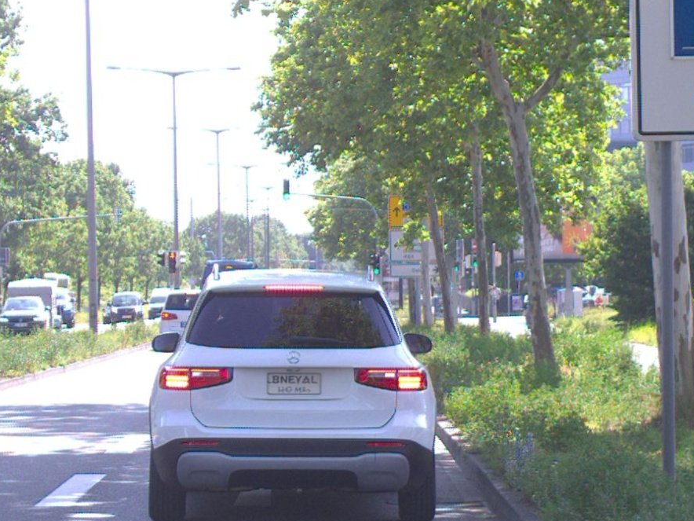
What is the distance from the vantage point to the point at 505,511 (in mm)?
18834

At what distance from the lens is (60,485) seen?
68.0 feet

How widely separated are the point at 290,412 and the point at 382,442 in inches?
23.0

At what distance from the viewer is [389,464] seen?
1611cm

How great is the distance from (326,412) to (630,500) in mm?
2300

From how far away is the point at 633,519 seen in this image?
13938mm

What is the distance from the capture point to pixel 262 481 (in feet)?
52.9

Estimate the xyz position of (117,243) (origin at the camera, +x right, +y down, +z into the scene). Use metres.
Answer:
(-5.80, -0.43, 67.86)

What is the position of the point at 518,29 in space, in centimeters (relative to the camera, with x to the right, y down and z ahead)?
(233, -312, 3674)

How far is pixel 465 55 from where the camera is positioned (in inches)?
1609

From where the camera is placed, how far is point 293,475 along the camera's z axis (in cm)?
1609

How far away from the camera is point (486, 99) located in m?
44.9

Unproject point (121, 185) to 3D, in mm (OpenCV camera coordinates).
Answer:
(-5711, -1868, 68020)

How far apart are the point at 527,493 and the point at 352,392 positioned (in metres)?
2.49

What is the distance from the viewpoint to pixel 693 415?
2521cm

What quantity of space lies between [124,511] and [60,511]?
1.46ft

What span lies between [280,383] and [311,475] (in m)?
0.59

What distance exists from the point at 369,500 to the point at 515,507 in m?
1.71
